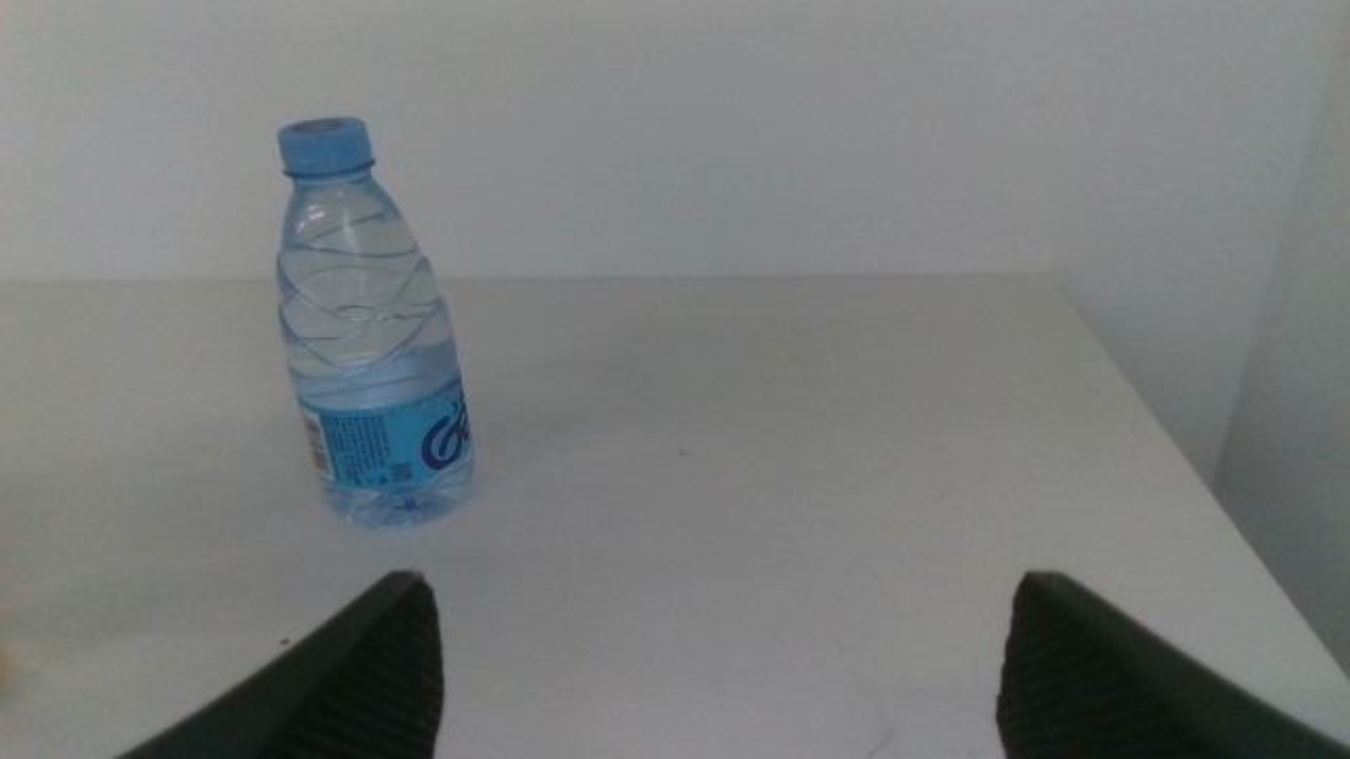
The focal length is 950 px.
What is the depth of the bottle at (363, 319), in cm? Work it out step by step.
Actual size ≈ 16.6 cm
Edge pixels: (321, 120), (408, 526)
Size in pixels = √((408 - 321)² + (526 - 120)²) = 415 px
Distance = focal length × actual size / size in pixels = 950 × 16.6 / 415 = 38.0 cm
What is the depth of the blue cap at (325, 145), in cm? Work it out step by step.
Actual size ≈ 3.0 cm
Edge pixels: (281, 153), (368, 139)
Size in pixels = √((368 - 281)² + (153 - 139)²) = 88 px
Distance = focal length × actual size / size in pixels = 950 × 3.0 / 88 = 32.4 cm
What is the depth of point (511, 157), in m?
0.620
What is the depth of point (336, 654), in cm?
9.2
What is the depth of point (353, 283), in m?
0.357
